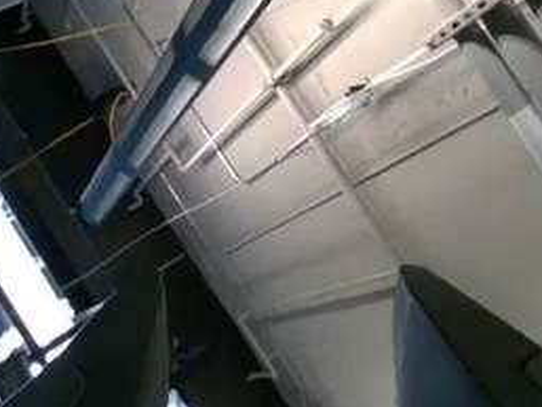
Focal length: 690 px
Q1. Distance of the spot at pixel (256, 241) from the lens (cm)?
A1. 428.7 cm

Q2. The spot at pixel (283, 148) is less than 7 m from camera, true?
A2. Yes

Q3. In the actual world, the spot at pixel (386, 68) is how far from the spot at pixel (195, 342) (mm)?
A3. 2789 mm

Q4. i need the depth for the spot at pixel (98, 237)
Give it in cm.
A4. 457.9 cm

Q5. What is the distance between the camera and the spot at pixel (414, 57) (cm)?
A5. 255.1 cm

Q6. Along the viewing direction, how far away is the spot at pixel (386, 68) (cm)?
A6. 272.4 cm

